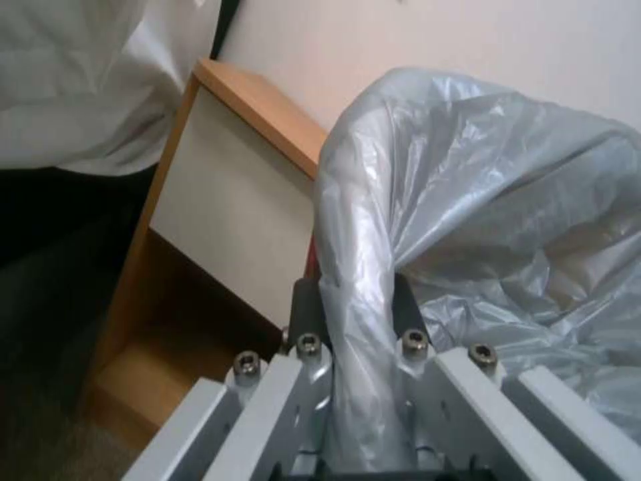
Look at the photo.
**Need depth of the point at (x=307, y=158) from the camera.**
about 365 millimetres

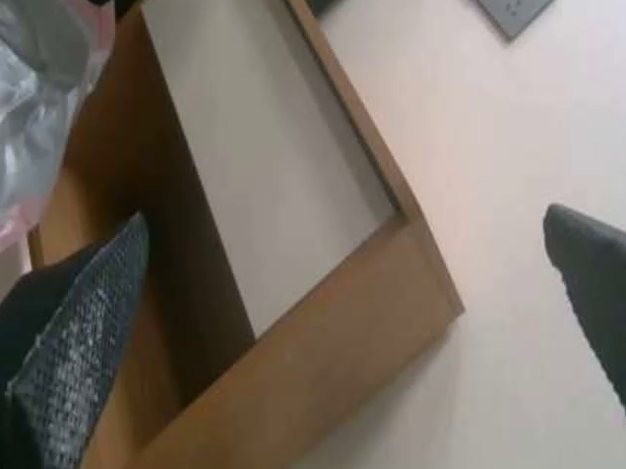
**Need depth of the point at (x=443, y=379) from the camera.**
about 672 millimetres

